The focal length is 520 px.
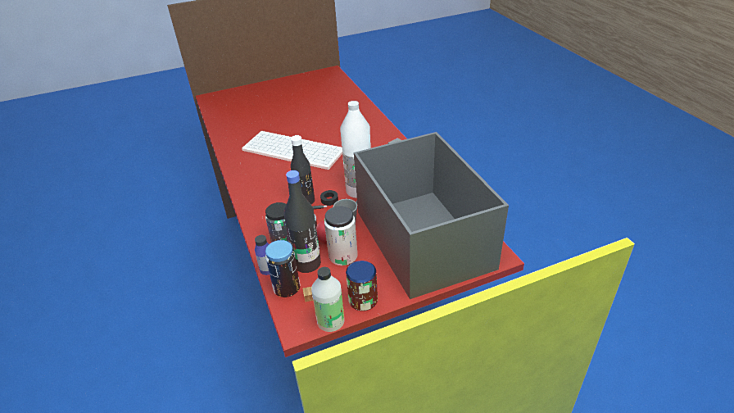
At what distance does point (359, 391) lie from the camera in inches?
36.75

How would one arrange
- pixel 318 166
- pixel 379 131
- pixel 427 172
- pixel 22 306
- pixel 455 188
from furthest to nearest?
1. pixel 22 306
2. pixel 379 131
3. pixel 318 166
4. pixel 427 172
5. pixel 455 188

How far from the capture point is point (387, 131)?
1969 millimetres

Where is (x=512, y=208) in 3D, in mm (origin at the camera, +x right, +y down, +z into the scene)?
(751, 11, 2680)

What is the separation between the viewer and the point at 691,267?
7.554 feet

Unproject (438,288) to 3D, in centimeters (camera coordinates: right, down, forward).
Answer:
(18.5, 21.2, 133.5)

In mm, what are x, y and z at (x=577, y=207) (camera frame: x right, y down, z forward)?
(1078, 6, 2661)

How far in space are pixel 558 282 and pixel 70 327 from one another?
2065 mm

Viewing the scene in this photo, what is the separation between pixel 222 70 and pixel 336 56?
529 millimetres

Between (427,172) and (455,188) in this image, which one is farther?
(427,172)

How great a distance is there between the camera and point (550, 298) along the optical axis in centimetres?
101.1

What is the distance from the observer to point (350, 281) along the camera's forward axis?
1239 mm

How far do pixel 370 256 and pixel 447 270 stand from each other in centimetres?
24.0

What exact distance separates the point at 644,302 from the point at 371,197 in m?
1.434

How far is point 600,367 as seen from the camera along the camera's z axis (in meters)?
1.934

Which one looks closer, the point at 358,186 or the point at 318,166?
the point at 358,186

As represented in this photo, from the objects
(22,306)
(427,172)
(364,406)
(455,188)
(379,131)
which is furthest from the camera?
(22,306)

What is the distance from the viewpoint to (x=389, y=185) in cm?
157.1

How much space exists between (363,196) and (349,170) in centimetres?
14.6

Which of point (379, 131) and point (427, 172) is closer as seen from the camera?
point (427, 172)

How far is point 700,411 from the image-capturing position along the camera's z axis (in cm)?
178.3

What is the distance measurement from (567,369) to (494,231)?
14.38 inches

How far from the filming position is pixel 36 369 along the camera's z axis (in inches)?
80.62
